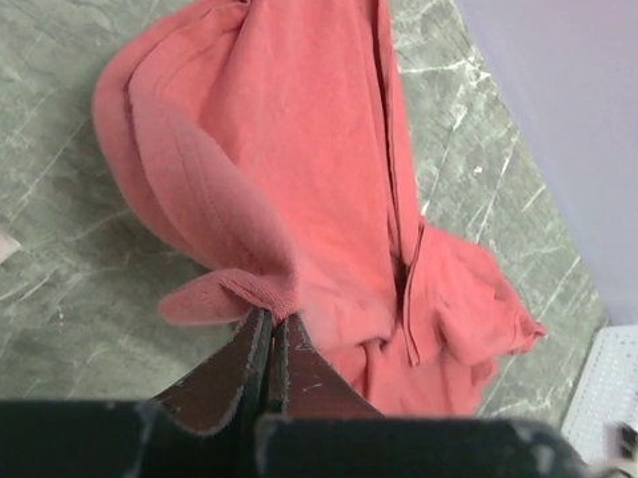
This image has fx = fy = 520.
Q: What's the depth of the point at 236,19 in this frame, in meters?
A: 0.343
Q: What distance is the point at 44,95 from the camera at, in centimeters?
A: 28.1
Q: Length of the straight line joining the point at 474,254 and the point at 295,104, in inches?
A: 9.4
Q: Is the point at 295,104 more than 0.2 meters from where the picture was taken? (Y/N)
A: Y
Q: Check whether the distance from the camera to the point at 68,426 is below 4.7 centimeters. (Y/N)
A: Y
